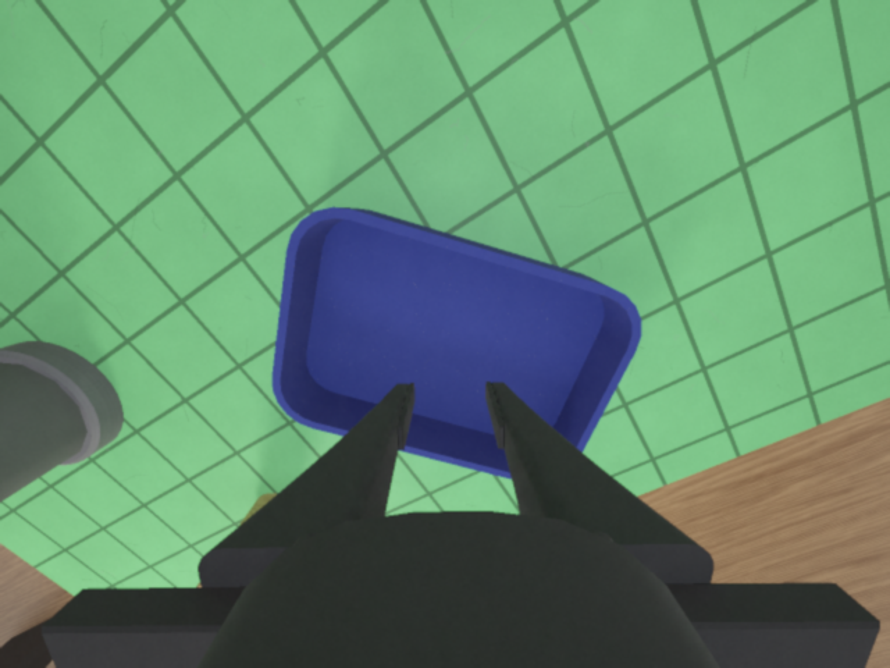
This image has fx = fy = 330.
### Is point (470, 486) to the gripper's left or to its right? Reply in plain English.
Looks like right.

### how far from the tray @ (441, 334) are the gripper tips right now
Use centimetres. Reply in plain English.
Roughly 7.7 centimetres.

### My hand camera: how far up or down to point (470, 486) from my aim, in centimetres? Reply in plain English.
Jog 11.9 centimetres down.

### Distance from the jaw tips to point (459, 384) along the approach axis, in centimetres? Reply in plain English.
Point (459, 384): 8.0 centimetres.

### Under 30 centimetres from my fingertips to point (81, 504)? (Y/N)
N

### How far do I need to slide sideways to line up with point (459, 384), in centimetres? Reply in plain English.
For point (459, 384): 0.7 centimetres to the right.

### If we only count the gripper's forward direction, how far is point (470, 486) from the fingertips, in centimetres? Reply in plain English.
9.3 centimetres in the pointing direction.

